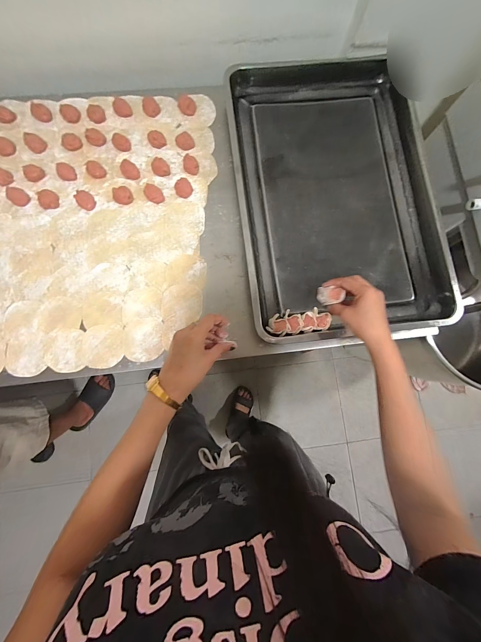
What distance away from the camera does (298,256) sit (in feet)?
1.778

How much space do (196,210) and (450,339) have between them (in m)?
1.092

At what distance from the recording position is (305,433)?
4.151 feet

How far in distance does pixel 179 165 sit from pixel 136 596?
24.76 inches

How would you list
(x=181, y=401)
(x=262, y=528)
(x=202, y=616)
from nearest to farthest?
(x=202, y=616)
(x=262, y=528)
(x=181, y=401)

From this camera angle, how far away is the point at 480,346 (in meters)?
0.984

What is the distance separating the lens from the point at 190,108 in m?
0.561

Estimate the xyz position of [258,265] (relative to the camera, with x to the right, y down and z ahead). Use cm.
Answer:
(3.7, -11.1, 52.7)

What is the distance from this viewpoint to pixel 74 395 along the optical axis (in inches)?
45.45

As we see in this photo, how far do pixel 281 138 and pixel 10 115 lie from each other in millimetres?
557

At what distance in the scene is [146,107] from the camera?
0.561 m

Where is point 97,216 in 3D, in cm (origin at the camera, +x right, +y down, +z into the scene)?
(-28.4, -20.7, 52.4)

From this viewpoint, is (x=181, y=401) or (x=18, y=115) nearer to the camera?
(x=181, y=401)

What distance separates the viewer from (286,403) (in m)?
1.290

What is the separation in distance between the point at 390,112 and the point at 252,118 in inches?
11.95

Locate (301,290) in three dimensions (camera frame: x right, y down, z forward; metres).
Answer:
(0.121, -0.061, 0.525)

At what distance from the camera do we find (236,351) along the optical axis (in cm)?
50.7

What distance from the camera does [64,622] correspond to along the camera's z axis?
160 millimetres

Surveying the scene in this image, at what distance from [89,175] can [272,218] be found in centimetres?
38.0

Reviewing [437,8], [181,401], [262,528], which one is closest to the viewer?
[262,528]

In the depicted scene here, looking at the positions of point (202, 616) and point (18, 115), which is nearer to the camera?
point (202, 616)

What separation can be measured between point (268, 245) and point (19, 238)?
0.485 metres

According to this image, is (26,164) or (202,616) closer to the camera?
(202,616)
